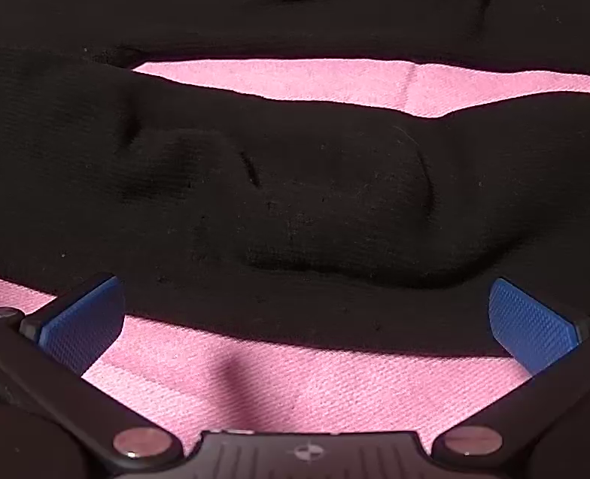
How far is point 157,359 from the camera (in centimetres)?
20.8

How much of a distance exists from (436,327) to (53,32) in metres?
0.291

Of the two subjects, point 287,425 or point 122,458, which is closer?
point 122,458

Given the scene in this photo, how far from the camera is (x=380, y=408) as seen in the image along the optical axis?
0.631 feet

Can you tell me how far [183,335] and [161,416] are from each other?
0.033 meters

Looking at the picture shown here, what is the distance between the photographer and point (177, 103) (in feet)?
0.813

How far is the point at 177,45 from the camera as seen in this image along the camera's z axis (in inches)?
11.96

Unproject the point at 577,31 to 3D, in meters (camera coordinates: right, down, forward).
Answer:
(0.161, -0.113, 0.273)

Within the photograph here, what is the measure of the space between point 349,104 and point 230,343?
0.122 m

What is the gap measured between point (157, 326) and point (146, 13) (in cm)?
20.9

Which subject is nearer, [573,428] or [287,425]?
[573,428]

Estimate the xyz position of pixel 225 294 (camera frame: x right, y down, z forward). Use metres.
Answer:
(-0.027, 0.021, 0.215)

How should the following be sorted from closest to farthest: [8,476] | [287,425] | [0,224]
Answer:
[8,476]
[287,425]
[0,224]

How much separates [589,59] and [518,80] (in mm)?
46

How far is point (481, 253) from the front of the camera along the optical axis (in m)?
0.204

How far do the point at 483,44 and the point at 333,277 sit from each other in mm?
159

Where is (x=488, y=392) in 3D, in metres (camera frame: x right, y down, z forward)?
(0.069, 0.058, 0.192)

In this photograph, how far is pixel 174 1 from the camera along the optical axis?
0.325 meters

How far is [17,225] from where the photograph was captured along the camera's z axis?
0.233m

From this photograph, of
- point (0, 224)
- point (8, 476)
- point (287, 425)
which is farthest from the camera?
point (0, 224)

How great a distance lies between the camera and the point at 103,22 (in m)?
0.323

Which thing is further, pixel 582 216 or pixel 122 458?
pixel 582 216

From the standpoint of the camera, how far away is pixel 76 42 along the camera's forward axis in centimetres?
31.6
